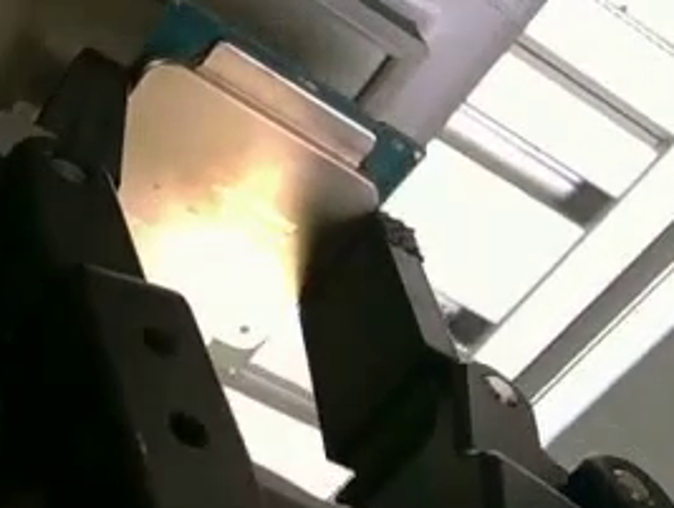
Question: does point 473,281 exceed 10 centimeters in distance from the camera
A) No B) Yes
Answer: B

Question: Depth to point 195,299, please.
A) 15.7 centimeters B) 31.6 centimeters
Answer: A

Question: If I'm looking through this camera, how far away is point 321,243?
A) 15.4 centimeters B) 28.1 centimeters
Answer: A

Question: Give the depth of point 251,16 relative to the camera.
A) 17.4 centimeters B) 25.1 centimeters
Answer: A

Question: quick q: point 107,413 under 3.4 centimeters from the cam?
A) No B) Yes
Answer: A

